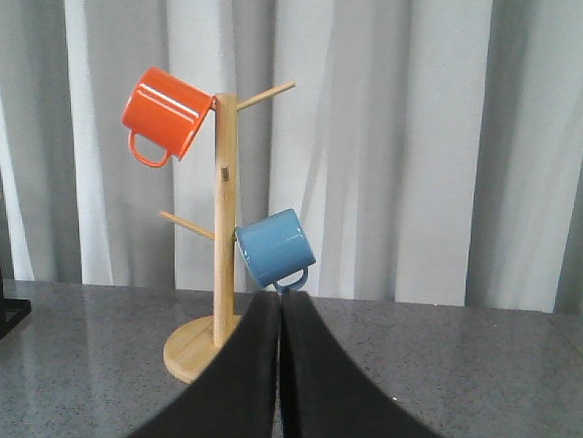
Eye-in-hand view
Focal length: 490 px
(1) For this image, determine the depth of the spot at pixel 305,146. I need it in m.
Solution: About 0.633 metres
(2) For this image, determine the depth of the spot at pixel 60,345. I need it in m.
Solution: About 0.562 metres
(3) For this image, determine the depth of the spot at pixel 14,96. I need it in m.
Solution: About 0.623 metres
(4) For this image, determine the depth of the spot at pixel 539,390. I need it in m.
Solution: About 0.538 metres
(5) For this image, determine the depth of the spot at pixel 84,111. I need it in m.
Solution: About 0.621 metres
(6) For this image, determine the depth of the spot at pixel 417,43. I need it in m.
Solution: About 0.598 metres
